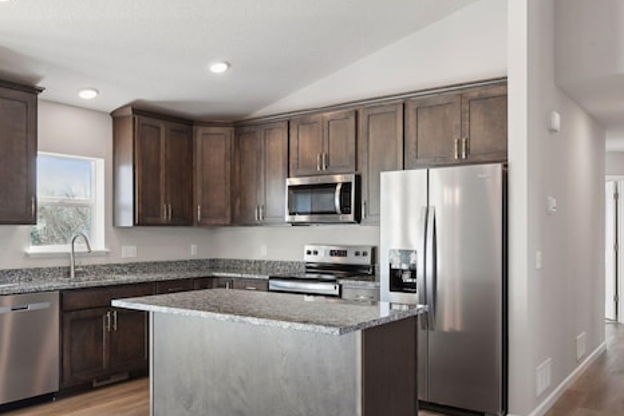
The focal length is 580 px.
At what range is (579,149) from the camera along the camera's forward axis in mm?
4978

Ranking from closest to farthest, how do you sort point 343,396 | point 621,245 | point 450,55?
point 343,396 → point 450,55 → point 621,245

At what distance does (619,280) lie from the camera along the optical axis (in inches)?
303

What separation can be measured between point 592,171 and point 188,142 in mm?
3853

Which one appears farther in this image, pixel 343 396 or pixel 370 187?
pixel 370 187

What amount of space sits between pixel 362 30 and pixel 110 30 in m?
1.97

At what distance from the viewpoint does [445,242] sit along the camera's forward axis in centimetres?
394

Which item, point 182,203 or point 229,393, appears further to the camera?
point 182,203

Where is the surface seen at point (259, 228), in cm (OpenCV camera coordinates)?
(-56, 21, 601)

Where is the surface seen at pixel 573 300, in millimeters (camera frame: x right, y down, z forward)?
(2150, 763, 4796)

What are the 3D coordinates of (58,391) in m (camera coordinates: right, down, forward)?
(-1.89, 1.37, 4.16)

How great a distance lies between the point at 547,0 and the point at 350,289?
8.38ft

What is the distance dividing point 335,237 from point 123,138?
216 cm

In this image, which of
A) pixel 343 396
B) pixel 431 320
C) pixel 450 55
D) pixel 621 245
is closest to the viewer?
pixel 343 396

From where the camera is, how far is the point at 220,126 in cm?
577

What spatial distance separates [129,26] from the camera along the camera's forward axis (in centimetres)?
386

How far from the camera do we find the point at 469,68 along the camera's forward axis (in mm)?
4789

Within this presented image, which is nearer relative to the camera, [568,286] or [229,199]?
[568,286]

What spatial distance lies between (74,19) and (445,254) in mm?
2859

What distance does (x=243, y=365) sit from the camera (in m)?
2.92

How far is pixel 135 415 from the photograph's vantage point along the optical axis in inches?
151

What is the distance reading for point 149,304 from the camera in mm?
2982

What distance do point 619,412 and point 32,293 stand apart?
4167 millimetres
